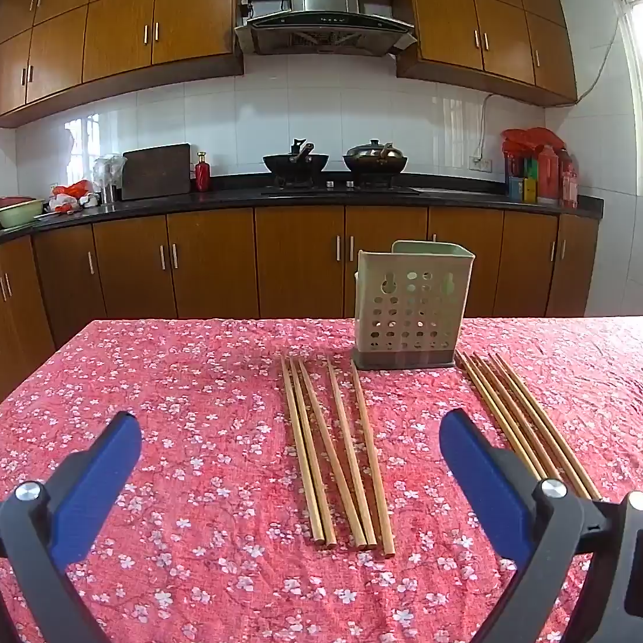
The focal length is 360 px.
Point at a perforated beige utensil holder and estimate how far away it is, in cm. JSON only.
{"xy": [412, 291], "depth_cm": 38.6}
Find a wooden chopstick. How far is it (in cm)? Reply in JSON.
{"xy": [360, 396], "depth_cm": 36.7}
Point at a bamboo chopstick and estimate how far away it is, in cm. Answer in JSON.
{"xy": [315, 402], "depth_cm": 36.2}
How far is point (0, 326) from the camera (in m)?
1.217
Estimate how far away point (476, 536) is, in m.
0.198
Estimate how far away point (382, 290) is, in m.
0.387
